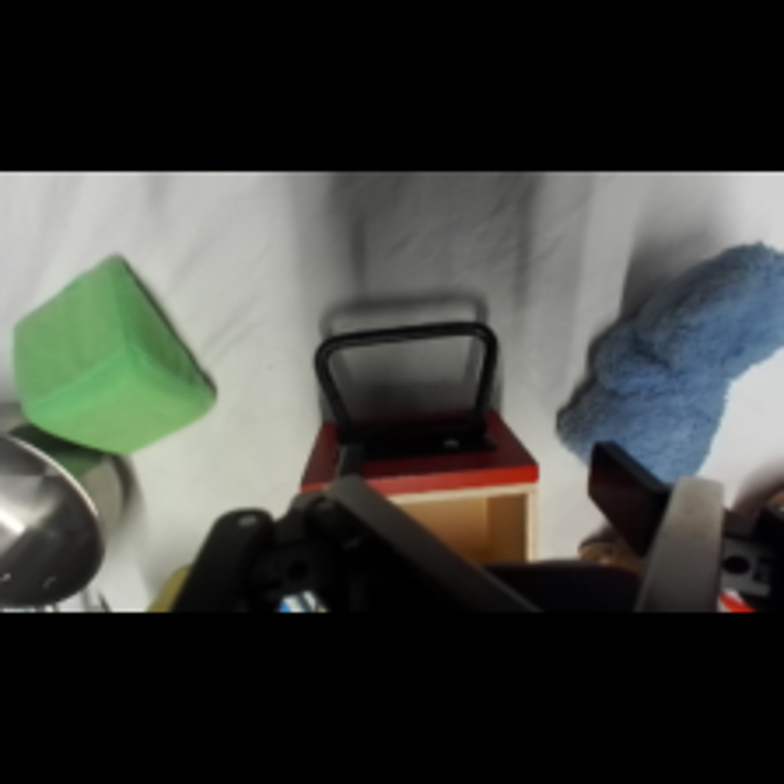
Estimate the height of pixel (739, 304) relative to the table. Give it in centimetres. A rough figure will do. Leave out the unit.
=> 7
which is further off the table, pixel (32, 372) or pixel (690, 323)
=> pixel (690, 323)
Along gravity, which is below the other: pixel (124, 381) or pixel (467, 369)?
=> pixel (467, 369)
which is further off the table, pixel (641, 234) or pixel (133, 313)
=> pixel (133, 313)
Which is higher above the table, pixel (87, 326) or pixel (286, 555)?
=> pixel (286, 555)
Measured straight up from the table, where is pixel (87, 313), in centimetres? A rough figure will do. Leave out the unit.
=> 2
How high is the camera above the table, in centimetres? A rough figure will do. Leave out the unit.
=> 26
